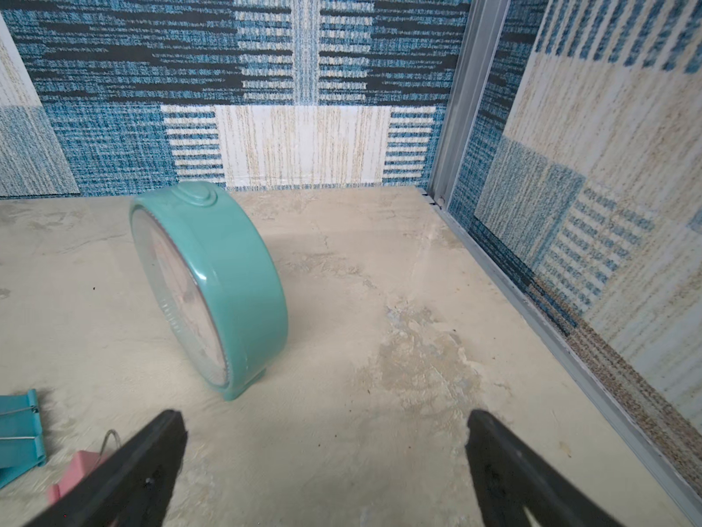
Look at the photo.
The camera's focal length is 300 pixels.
> What's the straight distance from the teal clip at [11, 438] over to the teal clock at [228, 293]? Tell me briefly.
My estimate is 0.166 metres.
> Range to the teal clip at [11, 438]? Tell me briefly.
It's roughly 0.158 metres from the lens.
> how much further is the spot at pixel [10, 249] than the spot at pixel [83, 449] from the cam
Tell me briefly.
Depth difference is 0.121 metres.
